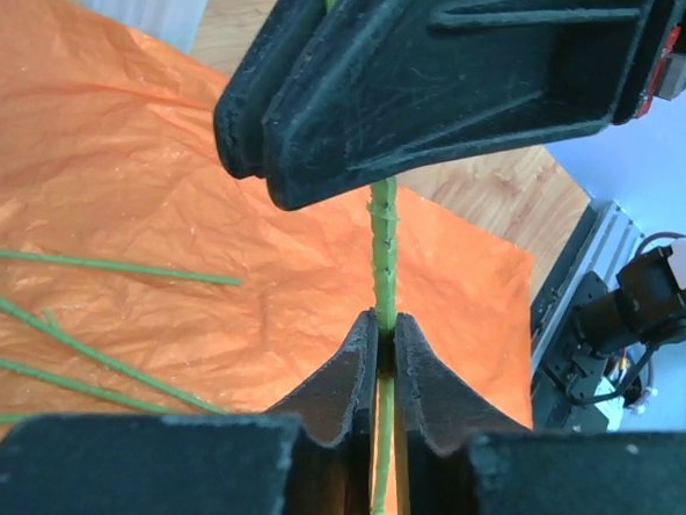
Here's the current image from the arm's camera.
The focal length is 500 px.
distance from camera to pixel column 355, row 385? ~90 millimeters
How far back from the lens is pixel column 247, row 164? ~87 millimeters
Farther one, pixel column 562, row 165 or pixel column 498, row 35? pixel column 562, row 165
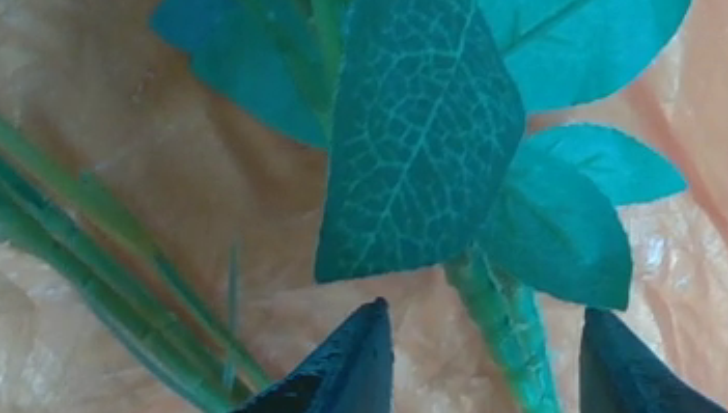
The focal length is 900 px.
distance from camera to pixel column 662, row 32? ~141 millimeters
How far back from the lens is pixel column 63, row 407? ~158 millimeters
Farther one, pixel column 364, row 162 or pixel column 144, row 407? pixel column 144, row 407
